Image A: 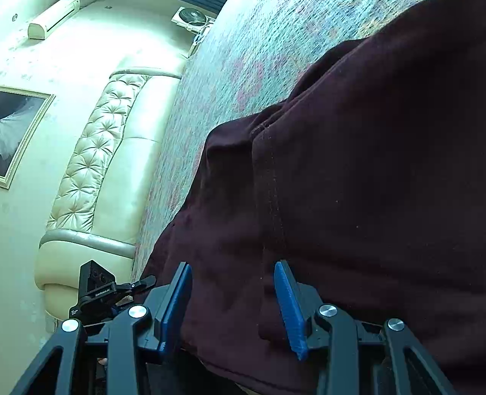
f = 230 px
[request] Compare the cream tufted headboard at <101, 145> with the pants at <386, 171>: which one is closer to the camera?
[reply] The pants.
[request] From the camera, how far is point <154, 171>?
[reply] About 44.6in.
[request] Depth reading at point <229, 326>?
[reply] About 5.7in.
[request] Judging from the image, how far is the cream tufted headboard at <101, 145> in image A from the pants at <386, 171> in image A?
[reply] About 54.5in.
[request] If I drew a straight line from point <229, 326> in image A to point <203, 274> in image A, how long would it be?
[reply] About 2.4in.
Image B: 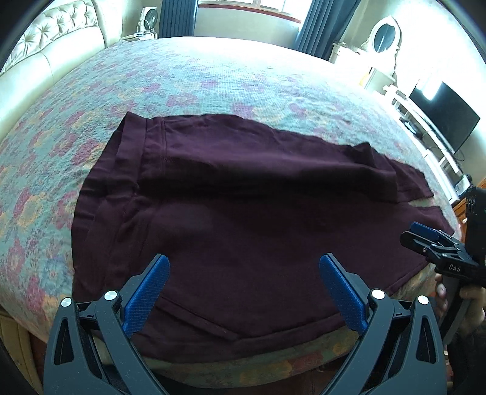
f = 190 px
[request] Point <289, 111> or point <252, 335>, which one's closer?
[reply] Point <252, 335>.
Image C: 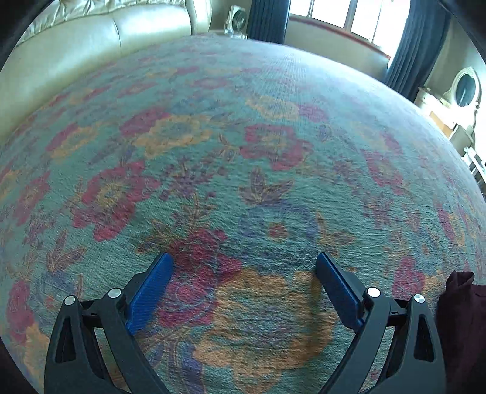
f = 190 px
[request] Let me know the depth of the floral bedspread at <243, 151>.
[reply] About 6.0in.
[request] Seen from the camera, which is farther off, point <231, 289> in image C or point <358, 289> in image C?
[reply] Point <231, 289> in image C.
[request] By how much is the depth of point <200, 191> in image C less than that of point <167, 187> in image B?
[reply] 2.1in.
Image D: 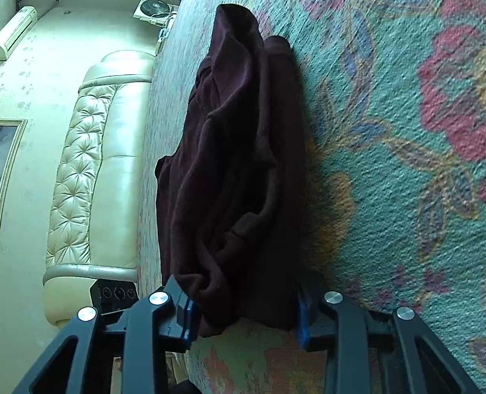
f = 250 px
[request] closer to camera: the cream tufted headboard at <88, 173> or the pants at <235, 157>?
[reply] The pants.
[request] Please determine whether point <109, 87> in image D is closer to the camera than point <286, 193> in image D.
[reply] No.
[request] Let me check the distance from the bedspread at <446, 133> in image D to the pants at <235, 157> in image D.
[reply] About 3.2in.
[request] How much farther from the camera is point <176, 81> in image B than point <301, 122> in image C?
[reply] 6.4in.
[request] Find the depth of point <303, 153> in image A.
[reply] About 4.5in.
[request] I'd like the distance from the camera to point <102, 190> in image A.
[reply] About 39.8in.
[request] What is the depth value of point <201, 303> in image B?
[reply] About 5.1in.
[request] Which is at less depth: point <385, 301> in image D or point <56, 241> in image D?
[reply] Point <385, 301> in image D.
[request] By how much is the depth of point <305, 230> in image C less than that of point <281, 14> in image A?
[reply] 4.9in.
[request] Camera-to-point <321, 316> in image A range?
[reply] About 2.7in.
